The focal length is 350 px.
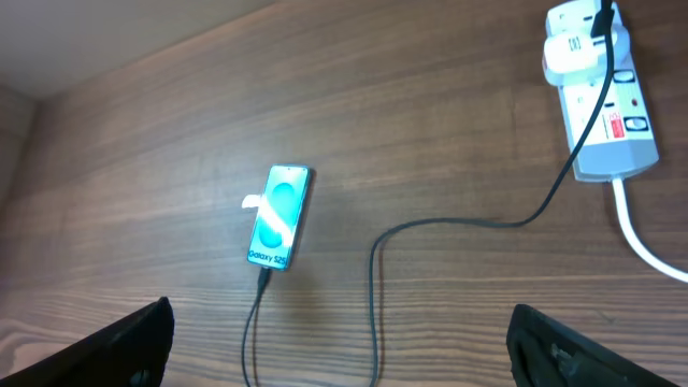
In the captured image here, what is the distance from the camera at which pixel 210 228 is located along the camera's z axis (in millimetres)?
539

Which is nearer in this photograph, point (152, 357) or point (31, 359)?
point (152, 357)

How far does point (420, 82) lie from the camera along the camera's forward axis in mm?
464

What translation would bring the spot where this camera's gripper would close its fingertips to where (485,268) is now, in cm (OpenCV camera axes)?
(15.3, 4.5, 27.2)

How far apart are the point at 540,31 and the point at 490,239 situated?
0.261m

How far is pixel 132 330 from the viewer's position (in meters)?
0.077

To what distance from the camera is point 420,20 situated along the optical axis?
49.5cm

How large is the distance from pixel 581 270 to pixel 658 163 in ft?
0.415

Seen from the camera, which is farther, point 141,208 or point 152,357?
point 141,208

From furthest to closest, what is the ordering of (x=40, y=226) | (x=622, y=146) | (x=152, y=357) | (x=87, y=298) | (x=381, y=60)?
1. (x=40, y=226)
2. (x=87, y=298)
3. (x=381, y=60)
4. (x=622, y=146)
5. (x=152, y=357)

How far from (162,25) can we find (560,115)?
0.712 meters

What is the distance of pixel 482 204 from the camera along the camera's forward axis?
38.7 centimetres

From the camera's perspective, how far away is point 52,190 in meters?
0.764

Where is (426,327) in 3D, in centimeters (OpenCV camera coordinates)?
(9.2, 14.5, 37.3)

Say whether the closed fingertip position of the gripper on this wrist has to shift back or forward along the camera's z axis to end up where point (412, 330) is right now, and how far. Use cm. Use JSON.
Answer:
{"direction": "forward", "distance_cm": 28.3}

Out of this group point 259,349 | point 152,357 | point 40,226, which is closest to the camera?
point 152,357

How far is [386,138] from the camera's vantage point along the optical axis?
46.1 centimetres

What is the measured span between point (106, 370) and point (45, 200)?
0.922 metres

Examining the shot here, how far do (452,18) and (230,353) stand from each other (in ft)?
1.775

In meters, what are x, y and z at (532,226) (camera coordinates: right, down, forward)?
(0.199, 0.035, 0.360)

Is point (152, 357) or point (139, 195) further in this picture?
point (139, 195)

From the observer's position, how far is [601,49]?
329 millimetres

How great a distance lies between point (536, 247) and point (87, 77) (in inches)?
39.48

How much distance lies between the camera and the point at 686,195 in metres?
0.316

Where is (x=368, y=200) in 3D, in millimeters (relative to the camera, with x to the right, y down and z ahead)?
(35, 10, 445)

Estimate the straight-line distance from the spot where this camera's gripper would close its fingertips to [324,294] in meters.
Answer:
0.349

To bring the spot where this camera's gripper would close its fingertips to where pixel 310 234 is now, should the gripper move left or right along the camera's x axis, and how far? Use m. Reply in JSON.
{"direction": "left", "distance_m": 0.040}
